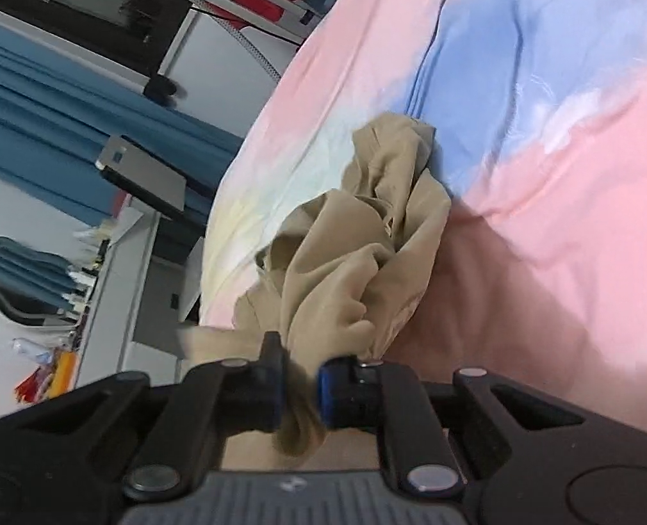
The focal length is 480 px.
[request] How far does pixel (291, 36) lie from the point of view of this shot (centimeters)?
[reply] 124.4
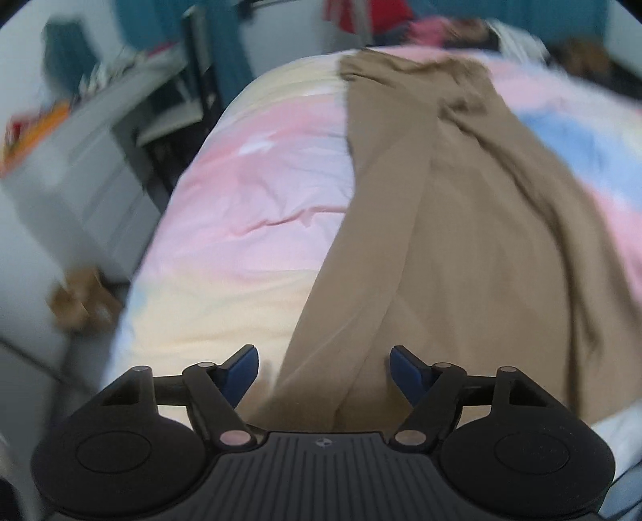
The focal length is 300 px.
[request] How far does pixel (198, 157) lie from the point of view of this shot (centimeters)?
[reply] 40.9
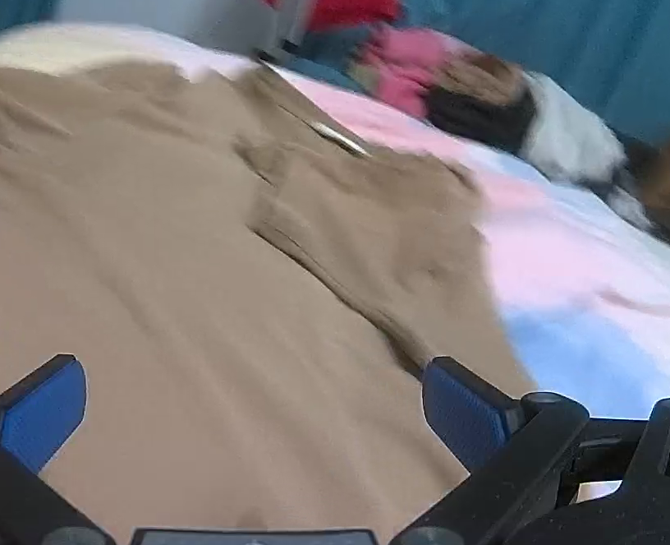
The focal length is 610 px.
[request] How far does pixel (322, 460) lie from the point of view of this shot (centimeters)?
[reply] 28.6
